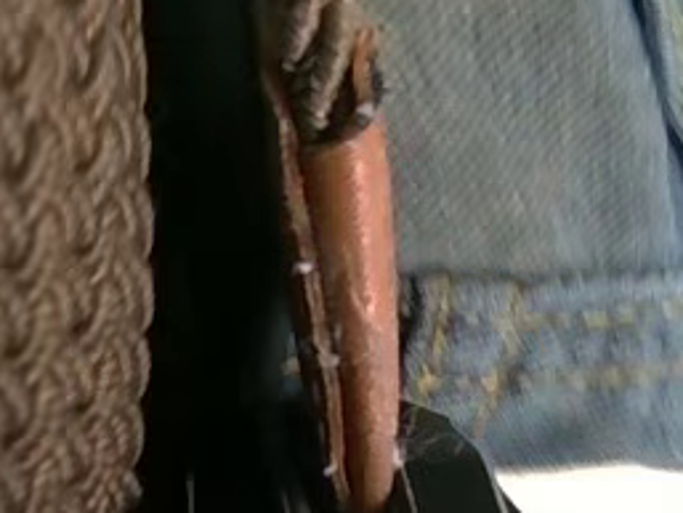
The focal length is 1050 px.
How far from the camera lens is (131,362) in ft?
0.208

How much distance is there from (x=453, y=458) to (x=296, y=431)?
0.011 m

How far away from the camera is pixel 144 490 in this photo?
67 millimetres

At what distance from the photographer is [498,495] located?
69 mm

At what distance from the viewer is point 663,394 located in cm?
13.6

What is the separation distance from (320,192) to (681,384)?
0.290ft

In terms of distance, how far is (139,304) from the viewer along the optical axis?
0.211 ft

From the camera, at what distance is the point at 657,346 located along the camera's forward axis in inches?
5.23

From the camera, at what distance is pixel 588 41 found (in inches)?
4.62

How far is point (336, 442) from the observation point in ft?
0.221

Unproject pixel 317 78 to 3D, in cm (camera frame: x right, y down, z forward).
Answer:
(-0.2, -1.0, 6.2)

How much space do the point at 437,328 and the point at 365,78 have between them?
0.182 feet

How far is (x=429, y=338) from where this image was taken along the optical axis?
11.6cm

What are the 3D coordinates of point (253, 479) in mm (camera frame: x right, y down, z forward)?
(-6, 15, 68)

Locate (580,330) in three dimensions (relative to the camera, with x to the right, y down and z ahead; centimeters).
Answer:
(2.8, 0.9, 12.6)

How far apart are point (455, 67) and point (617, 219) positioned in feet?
0.096
